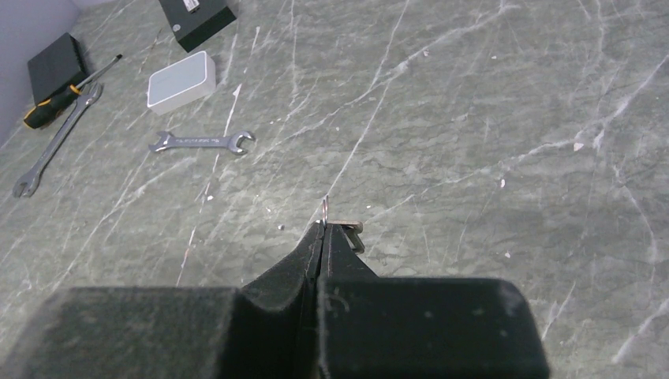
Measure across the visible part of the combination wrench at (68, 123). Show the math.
True span ≈ 22.5 cm
Opposite edges: (18, 197), (96, 83)
Span in pixels = √((96 − 18)² + (197 − 83)²) = 138 px
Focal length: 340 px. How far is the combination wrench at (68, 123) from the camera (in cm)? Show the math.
Distance = focal length × true span ÷ span in pixels = 340 × 22.5 ÷ 138 = 55.4 cm
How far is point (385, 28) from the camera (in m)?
0.45
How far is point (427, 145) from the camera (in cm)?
36.0
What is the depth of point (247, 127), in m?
0.45
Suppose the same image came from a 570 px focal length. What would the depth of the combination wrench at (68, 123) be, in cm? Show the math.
Distance = focal length × true span ÷ span in pixels = 570 × 22.5 ÷ 138 = 92.9 cm
